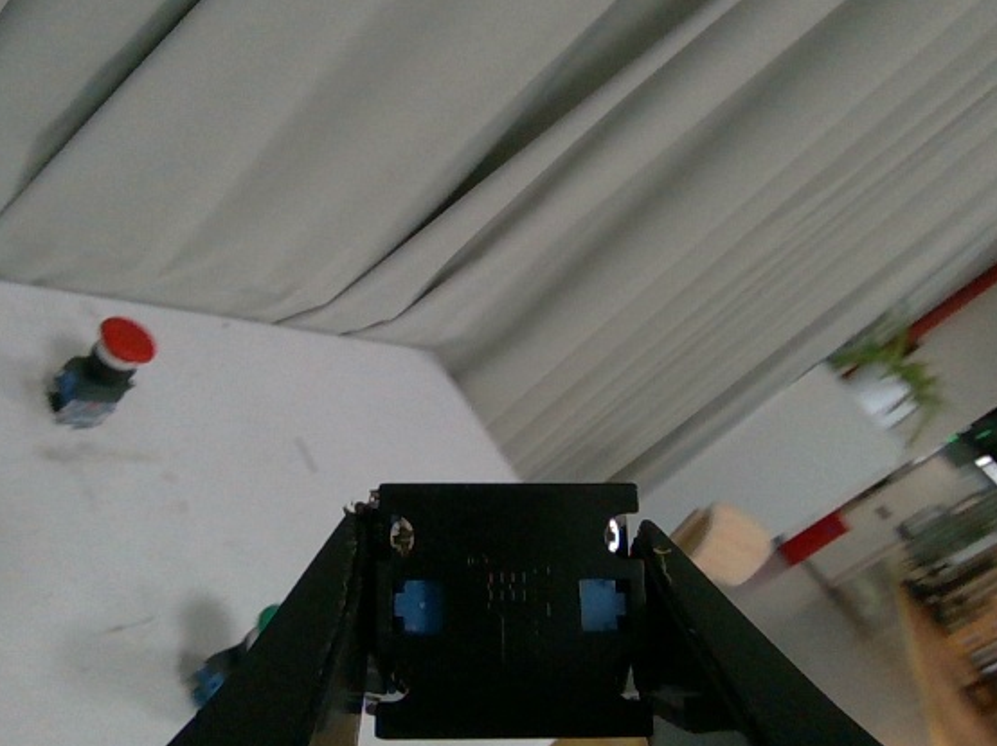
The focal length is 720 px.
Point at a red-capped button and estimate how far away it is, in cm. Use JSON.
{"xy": [126, 338], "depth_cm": 45.4}
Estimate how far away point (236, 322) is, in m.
0.711
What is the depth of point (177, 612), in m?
0.443
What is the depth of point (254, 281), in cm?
66.2
